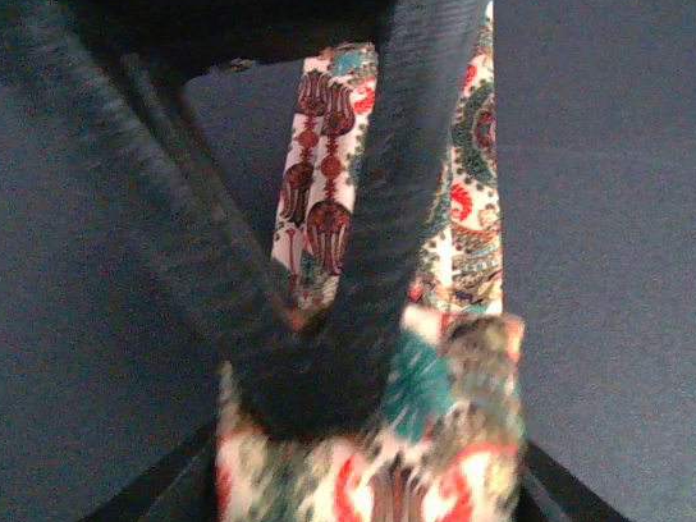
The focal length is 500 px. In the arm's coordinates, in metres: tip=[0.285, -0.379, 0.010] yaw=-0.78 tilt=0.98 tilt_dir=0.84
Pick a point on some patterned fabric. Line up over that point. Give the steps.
Patterned fabric: pixel (412, 495)
Where the gripper would land: (358, 448)
Gap right in the image: about 0.010 m
Gap up in the image: about -0.011 m
Image right, in the arm's axes = (cos(yaw), sin(yaw)) = (cos(-0.78), sin(-0.78)) = (0.711, -0.703)
Image up, in the arm's axes = (-sin(yaw), cos(yaw)) = (0.703, 0.711)
Move = gap right * image right + gap up * image up = 0.010 * (0.711, -0.703) + (-0.011) * (0.703, 0.711) = (-0.001, -0.015) m
Target = tip + move = (0.285, -0.379) + (-0.001, -0.015) = (0.284, -0.394) m
Length of the move = sqrt((-0.001)^2 + (-0.015)^2) = 0.015 m
Lined up before the move (within 0.02 m)? 0.015 < 0.02, so yes
